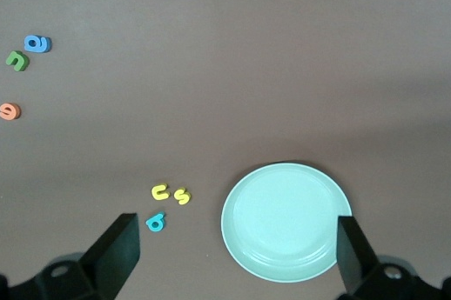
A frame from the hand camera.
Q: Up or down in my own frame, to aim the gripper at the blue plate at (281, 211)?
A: down
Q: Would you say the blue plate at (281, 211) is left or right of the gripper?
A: right
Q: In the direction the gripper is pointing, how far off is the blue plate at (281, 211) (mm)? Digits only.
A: 346
